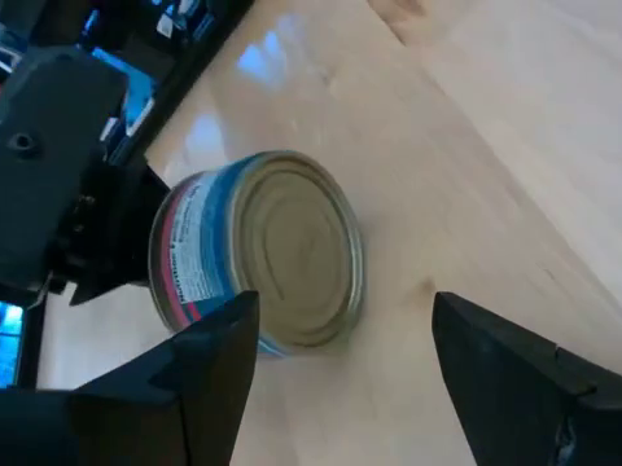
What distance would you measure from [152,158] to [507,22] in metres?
0.330

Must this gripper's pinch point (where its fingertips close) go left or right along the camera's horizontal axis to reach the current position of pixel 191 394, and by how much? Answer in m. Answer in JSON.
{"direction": "left", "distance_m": 0.027}

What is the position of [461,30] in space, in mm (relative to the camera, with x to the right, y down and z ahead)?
(66, -89, 183)

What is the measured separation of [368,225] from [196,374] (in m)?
0.136

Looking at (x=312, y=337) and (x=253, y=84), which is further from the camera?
(x=253, y=84)

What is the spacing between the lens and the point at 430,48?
0.192 metres

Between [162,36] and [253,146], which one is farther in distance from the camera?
[162,36]

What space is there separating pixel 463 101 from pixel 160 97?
30.7cm

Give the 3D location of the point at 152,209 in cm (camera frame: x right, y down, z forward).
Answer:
(-6.2, -0.9, 16.3)

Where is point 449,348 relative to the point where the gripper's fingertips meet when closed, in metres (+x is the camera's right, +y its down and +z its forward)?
(0.022, 0.007, -0.012)

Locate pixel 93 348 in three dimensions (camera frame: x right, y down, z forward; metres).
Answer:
(-0.196, 0.104, 0.374)

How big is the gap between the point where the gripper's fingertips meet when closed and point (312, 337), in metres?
0.050

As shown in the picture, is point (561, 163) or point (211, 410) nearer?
point (211, 410)

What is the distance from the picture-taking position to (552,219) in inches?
5.31

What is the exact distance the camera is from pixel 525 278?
135 mm

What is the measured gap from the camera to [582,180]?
13.2cm

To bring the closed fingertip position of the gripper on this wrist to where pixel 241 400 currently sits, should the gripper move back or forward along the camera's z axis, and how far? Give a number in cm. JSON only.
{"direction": "back", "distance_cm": 2.5}

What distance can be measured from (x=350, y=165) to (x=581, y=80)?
0.328ft

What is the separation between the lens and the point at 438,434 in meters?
0.141

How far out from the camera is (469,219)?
0.155m

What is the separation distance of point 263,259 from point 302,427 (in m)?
0.087

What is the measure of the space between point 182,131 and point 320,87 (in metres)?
0.172

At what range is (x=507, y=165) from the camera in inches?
5.94

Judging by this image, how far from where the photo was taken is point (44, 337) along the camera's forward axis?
0.491m

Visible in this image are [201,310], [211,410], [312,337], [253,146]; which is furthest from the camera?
[253,146]

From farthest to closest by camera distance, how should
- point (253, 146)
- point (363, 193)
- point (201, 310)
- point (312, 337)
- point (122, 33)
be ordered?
1. point (122, 33)
2. point (253, 146)
3. point (363, 193)
4. point (312, 337)
5. point (201, 310)

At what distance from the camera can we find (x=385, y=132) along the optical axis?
198 mm
